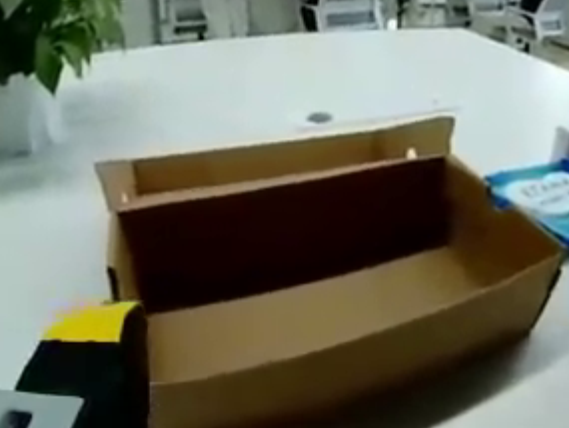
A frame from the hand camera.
Question: For this image, determine the depth of the open shoe box at (328, 277).
Answer: 36.5 centimeters

Question: Depth of point (150, 41) minus depth of point (34, 171)?
Answer: 241.5 centimeters

Question: Compute the depth of point (200, 15) in camera coordinates.
Answer: 285.0 centimeters

